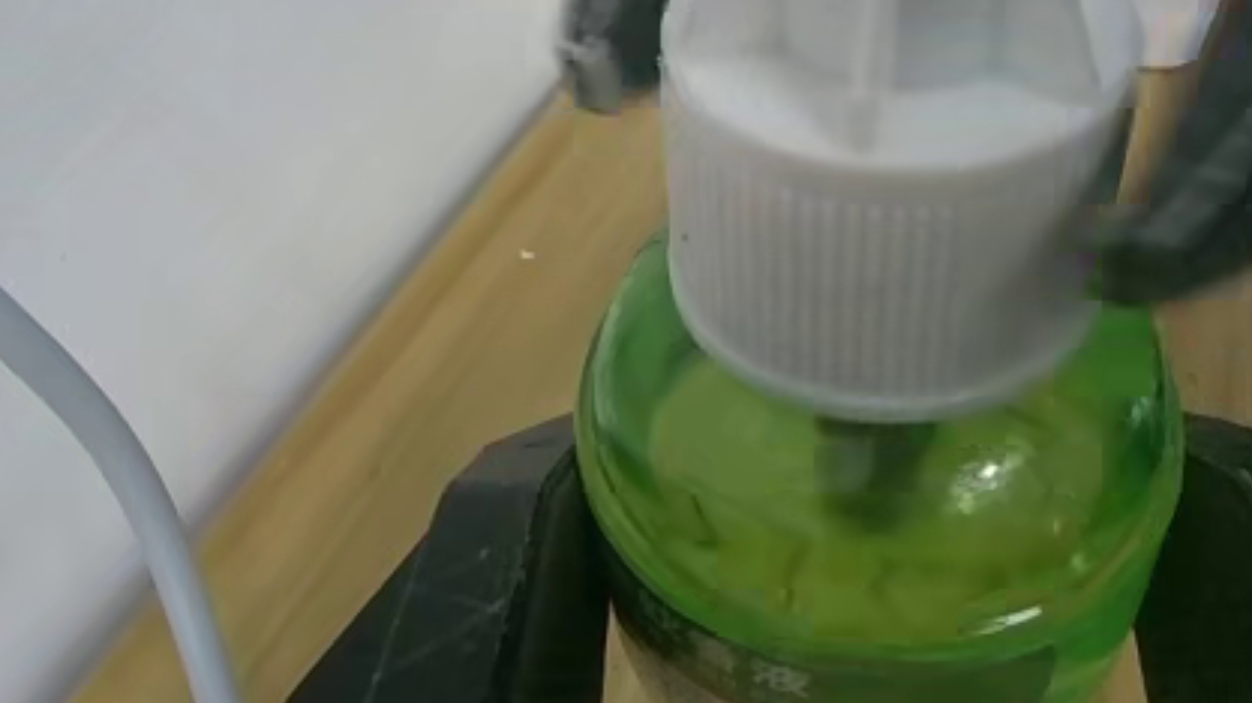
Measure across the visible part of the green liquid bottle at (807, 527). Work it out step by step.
Actual size ~ 3.7 cm
Endpoints: (583, 491), (1149, 583)
Size in the image = sqrt((1149 - 583)**2 + (583 - 491)**2) = 573 px
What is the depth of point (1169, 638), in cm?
8.3
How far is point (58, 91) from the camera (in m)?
0.211
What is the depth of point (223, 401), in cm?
27.8
